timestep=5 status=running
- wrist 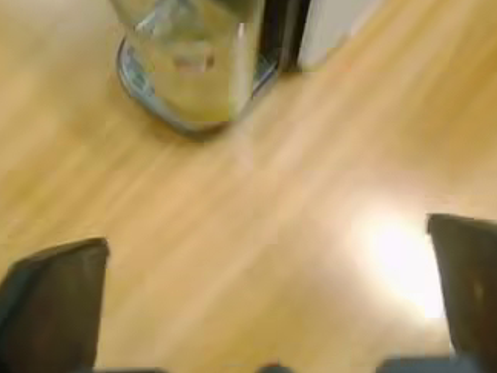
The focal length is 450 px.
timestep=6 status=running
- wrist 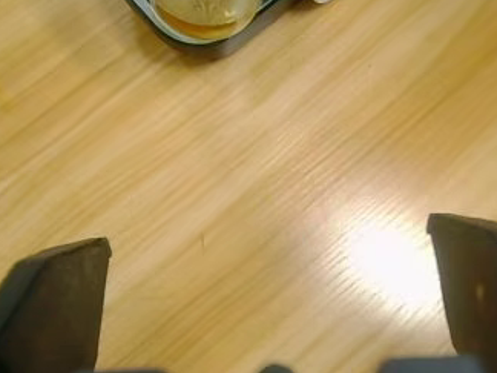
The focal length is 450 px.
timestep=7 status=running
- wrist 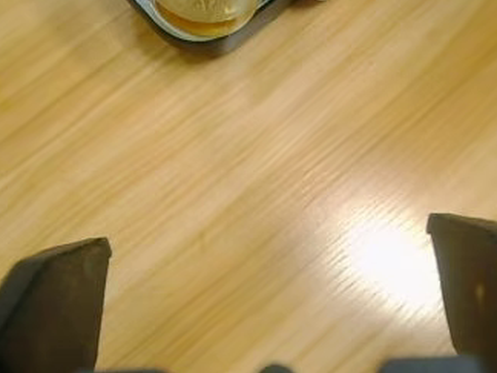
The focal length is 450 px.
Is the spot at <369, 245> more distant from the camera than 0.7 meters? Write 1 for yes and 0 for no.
0

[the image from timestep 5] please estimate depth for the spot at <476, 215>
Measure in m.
about 0.307 meters

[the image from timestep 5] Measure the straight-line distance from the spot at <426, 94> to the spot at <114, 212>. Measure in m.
about 0.230 meters

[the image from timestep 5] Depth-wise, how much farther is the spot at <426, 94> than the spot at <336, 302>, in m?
about 0.046 meters

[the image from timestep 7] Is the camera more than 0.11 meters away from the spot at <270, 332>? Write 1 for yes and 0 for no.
1

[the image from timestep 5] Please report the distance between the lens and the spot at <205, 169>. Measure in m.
about 0.312 meters

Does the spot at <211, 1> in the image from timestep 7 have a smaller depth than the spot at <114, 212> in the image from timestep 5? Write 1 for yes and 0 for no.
1

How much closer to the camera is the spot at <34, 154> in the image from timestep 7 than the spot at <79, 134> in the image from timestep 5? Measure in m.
0.041 meters

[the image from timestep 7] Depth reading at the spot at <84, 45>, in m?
about 0.296 meters

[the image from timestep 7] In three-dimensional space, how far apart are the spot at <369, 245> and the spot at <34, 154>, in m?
about 0.205 meters

